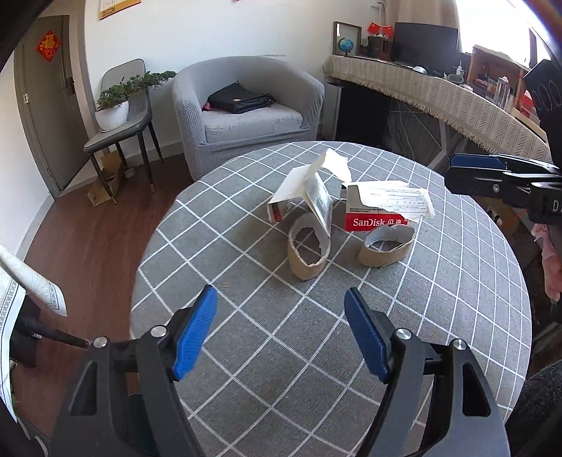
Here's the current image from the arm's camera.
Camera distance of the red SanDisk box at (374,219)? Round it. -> 8 in.
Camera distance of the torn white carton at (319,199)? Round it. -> 7 in.
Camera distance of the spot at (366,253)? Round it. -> 7 in.
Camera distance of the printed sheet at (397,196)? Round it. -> 6 in.
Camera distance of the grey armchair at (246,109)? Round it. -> 38 in.
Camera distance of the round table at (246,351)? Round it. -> 5 in.
